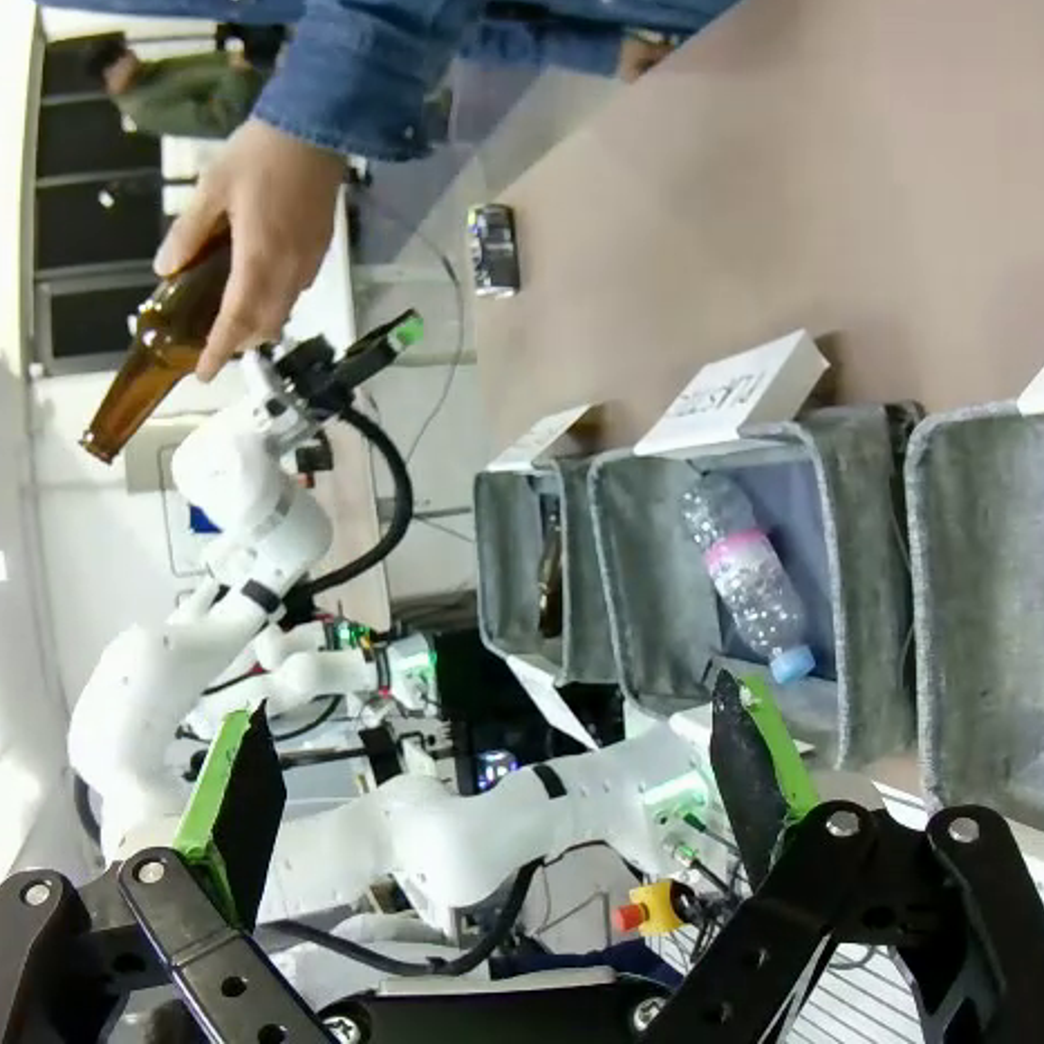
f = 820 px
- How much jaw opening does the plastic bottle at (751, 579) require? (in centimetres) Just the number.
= 5
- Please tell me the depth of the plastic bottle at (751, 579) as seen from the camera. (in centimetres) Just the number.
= 57
